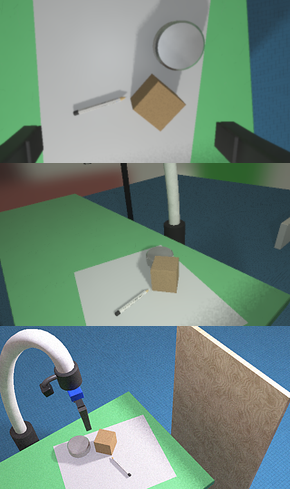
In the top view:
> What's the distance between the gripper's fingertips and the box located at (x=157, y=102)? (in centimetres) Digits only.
26.2
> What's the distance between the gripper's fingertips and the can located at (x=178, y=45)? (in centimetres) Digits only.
30.2
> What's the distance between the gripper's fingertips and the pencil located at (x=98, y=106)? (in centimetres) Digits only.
32.0
